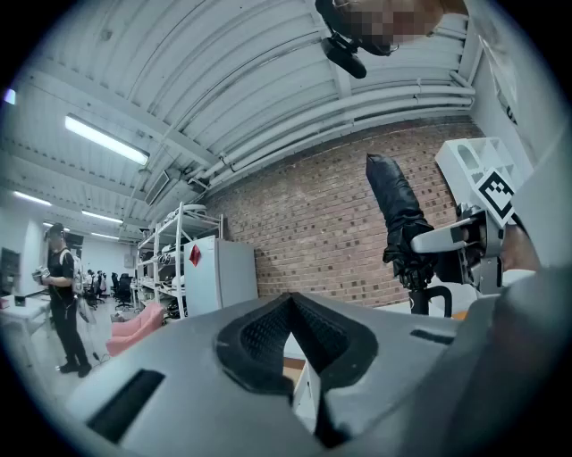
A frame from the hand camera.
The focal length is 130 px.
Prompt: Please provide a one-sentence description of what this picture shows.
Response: A fisheye view from a gripper shows a workshop-like room with a brick wall, a white corrugated ceiling, shelving, a pink chair, a person standing at the left, and a mechanical device with a black attachment at the right.

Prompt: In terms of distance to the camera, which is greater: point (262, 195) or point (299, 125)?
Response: point (262, 195)

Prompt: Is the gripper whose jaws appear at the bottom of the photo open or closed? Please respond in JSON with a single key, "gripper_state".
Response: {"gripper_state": "open"}

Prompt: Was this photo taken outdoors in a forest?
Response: No, it was taken indoors.

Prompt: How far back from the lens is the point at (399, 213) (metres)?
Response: 0.17

